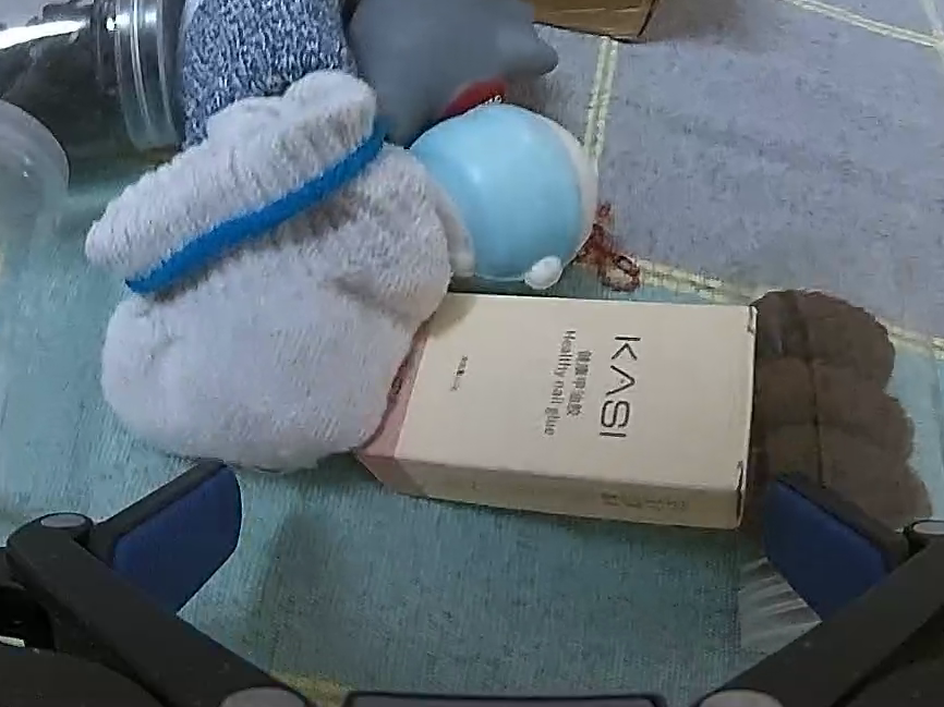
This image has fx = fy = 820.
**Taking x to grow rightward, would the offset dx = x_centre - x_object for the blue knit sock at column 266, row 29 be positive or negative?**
Positive.

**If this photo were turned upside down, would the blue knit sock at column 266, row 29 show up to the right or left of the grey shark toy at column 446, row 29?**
Right.

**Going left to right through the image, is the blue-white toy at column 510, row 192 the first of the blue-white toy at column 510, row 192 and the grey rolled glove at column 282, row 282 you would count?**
No.

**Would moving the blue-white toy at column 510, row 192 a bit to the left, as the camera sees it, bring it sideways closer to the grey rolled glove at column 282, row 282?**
Yes.

